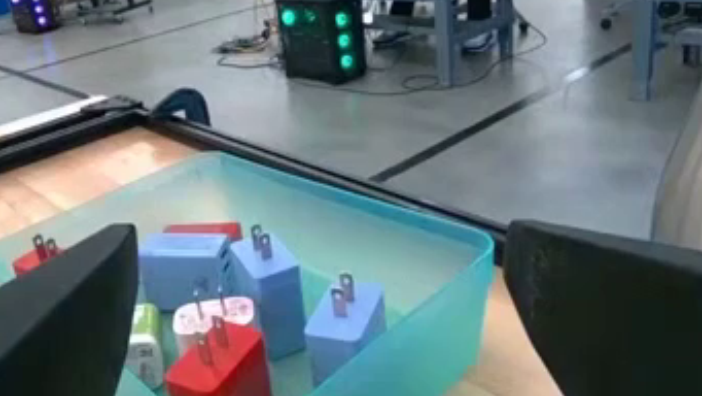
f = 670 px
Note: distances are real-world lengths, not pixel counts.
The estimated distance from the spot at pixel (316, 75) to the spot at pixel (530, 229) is 380.1 cm.
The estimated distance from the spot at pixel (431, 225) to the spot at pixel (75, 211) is 23.4 cm.
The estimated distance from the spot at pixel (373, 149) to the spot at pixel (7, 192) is 226.5 cm.
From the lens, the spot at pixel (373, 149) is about 285.8 cm away.
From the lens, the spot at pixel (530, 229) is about 10.3 cm away.
